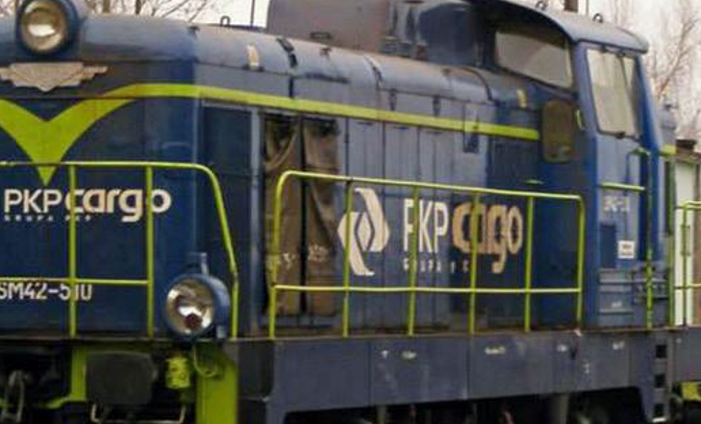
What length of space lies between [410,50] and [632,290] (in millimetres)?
3352

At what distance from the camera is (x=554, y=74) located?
18.7 m

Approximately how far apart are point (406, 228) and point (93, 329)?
3.38 metres

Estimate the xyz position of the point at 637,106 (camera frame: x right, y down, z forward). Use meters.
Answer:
(2.69, -0.98, 19.60)

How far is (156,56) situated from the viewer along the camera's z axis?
14.4 meters

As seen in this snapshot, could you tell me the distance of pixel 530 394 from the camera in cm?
1779

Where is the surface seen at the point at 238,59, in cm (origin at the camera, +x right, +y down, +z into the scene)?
(-80, -109, 1496)

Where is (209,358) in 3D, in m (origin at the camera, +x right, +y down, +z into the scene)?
(-0.92, 0.96, 13.76)

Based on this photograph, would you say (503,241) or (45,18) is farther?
(503,241)

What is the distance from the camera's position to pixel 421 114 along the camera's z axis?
677 inches

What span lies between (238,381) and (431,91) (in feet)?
14.5

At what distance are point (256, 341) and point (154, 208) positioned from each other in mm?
1205

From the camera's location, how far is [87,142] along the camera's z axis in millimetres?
14598

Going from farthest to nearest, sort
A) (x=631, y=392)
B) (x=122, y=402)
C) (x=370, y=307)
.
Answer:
(x=631, y=392), (x=370, y=307), (x=122, y=402)

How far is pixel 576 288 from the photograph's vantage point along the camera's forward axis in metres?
18.3

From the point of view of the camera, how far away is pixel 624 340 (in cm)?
1900

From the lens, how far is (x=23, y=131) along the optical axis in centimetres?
1476

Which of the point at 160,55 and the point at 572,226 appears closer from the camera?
the point at 160,55

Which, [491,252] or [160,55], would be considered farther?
[491,252]

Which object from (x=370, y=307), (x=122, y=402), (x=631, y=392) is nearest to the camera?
(x=122, y=402)

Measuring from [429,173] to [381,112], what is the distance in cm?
103

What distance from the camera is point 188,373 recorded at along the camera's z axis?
1372 centimetres

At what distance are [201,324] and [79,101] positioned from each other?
2.04m
